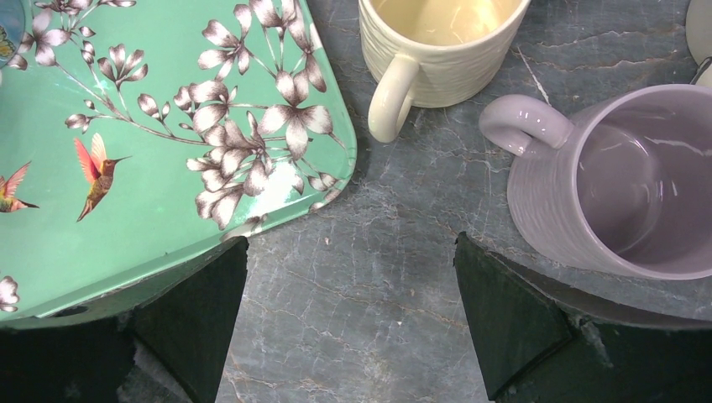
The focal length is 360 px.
whats closer to the camera the cream ribbed mug near 437,50 or the lilac ribbed mug near 622,185
A. the lilac ribbed mug
B. the cream ribbed mug
Answer:
B
distance camera the point at 124,344
A. 4.4 centimetres
B. 7.0 centimetres
Answer:
B
Does the camera see the point at 585,110 at a greater distance than the point at 123,277?
A. No
B. Yes
Answer:
A
Need to know the nearer one: the point at 185,336 or the point at 472,384.
A. the point at 472,384
B. the point at 185,336
Answer:
B
What's the z-distance of the dark marbled table near 378,278 from the camera?
A. 60.5 centimetres
B. 17.6 centimetres
C. 26.6 centimetres
D. 40.1 centimetres
Answer:
C
